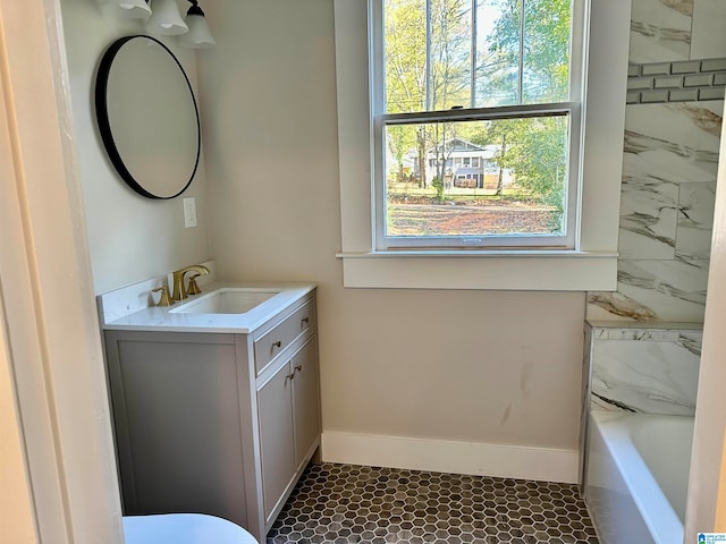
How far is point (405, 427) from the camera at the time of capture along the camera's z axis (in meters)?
2.35

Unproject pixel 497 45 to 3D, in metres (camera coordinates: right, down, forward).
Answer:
(0.56, -0.94, 2.05)

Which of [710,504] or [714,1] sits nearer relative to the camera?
[710,504]

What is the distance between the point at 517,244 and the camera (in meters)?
2.16

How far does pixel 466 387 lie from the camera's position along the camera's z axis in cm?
226

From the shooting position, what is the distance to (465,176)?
7.12 ft

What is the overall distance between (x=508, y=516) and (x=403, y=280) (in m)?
1.06

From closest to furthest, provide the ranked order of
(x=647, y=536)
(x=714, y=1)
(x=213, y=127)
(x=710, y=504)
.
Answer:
1. (x=710, y=504)
2. (x=647, y=536)
3. (x=714, y=1)
4. (x=213, y=127)

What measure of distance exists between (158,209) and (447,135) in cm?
127

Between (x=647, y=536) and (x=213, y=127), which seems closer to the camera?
(x=647, y=536)

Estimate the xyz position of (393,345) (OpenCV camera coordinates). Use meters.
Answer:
(0.14, 0.34, 2.29)

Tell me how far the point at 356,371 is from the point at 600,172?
1370 mm

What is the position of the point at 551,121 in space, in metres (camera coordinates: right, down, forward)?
(0.79, -0.63, 2.07)

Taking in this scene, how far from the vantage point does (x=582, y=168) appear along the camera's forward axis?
78.9 inches

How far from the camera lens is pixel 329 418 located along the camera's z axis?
2420 millimetres

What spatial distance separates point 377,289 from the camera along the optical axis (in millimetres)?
2260

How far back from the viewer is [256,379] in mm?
1676

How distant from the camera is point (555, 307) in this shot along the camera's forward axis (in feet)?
6.97

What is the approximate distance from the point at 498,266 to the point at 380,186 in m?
0.64

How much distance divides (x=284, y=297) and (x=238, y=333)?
442 millimetres

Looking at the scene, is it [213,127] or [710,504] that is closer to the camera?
[710,504]

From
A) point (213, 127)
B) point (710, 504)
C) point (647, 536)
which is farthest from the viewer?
point (213, 127)

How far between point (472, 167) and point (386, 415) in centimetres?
122
